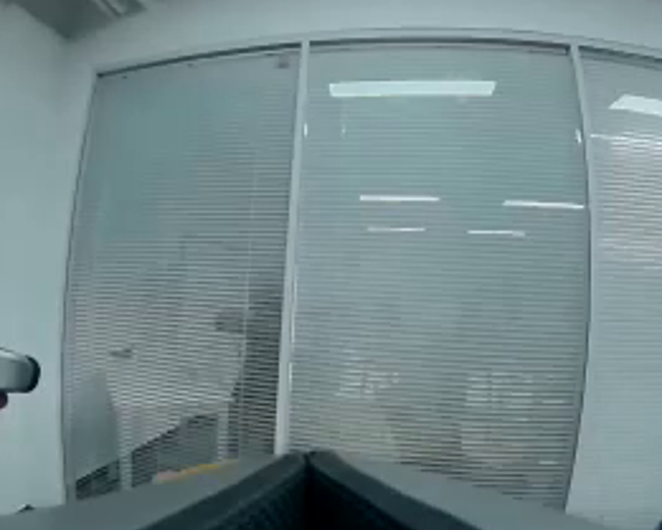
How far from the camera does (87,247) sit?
160.2 cm

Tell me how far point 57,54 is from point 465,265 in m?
2.294

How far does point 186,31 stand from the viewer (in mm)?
1613

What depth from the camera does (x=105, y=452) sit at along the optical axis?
1496 mm

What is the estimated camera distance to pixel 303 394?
1.386 m

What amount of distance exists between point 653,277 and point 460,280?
2.520ft

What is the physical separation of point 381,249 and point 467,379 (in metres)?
0.562

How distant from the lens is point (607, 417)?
1.195 meters

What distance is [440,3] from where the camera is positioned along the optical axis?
1.439 m

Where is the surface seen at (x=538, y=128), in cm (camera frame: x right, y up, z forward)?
(79.8, 52.8, 133.8)

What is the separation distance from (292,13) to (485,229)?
48.76 inches

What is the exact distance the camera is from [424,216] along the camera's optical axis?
137.7 cm

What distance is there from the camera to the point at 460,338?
132.1 centimetres

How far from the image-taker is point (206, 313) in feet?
4.849

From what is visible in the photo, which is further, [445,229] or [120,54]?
[120,54]

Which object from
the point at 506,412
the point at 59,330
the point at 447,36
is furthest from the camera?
the point at 59,330

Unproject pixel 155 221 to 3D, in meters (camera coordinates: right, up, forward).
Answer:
(-0.750, 0.188, 1.555)

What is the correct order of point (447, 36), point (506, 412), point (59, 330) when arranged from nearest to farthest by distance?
point (506, 412) < point (447, 36) < point (59, 330)

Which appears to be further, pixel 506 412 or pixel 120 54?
pixel 120 54

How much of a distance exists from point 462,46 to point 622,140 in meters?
0.742

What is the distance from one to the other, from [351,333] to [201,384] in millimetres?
640

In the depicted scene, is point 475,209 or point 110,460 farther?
point 110,460

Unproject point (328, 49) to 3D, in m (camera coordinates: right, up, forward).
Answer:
(-0.007, 0.906, 1.496)
